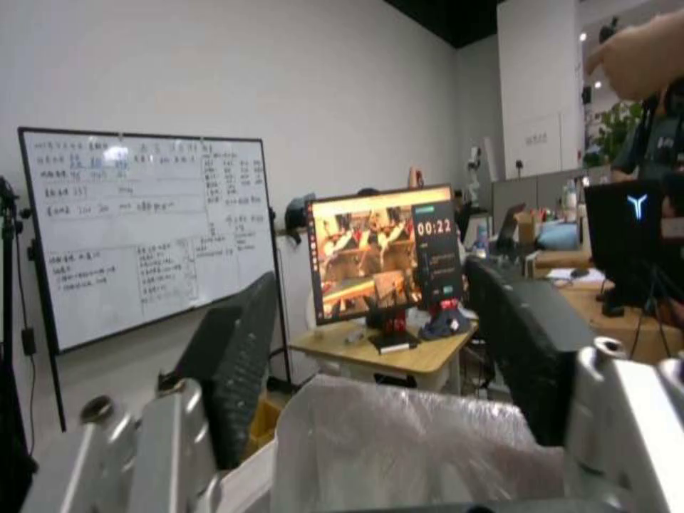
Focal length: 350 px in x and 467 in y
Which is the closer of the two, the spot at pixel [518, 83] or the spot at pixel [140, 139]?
the spot at pixel [140, 139]
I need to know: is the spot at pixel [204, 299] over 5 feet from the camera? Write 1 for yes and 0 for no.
1
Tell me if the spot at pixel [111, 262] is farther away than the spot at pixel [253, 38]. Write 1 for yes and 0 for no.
0
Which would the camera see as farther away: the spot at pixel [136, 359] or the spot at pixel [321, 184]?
the spot at pixel [321, 184]
